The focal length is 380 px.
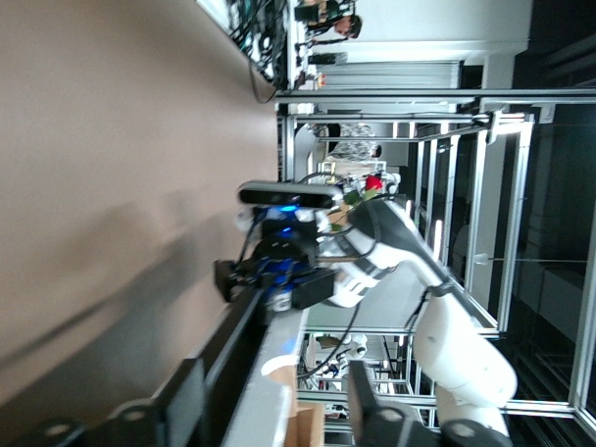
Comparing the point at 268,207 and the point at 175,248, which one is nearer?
the point at 268,207

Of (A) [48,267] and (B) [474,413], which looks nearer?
(A) [48,267]

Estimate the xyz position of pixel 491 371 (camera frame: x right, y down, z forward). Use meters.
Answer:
(0.322, 0.246, 0.621)

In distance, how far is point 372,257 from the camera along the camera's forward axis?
569 millimetres

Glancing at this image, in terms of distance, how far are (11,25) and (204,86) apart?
38.8 centimetres

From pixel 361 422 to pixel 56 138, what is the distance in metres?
0.305

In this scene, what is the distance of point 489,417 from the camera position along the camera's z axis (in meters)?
0.638

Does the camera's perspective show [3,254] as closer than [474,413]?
Yes

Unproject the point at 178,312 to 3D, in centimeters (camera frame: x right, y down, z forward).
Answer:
(-17.2, 12.8, 54.4)

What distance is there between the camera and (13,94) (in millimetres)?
256

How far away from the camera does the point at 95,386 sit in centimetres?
35.1

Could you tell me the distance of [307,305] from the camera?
0.334m

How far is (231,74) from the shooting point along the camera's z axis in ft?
2.611

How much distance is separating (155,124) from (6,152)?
22.3 centimetres

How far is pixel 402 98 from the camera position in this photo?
4.264 feet

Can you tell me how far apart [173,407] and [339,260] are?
1.505 feet

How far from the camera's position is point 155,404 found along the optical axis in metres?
0.118

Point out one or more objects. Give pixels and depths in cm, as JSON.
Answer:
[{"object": "handle", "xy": [232, 351], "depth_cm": 21.6}]
